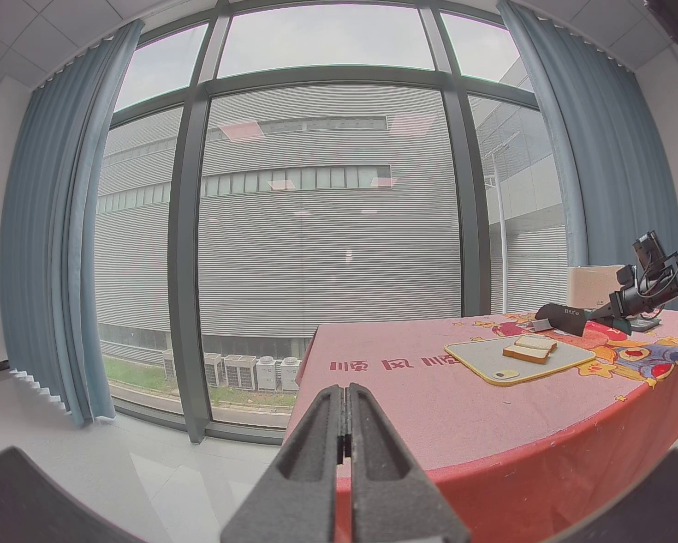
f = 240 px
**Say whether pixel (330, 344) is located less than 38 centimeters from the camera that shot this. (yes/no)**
no

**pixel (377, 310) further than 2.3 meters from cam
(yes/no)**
no

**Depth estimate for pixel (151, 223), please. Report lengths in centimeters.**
around 112.4 centimeters

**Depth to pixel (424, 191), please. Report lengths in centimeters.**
around 117.2 centimeters

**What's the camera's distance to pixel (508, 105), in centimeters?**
around 111.8 centimeters

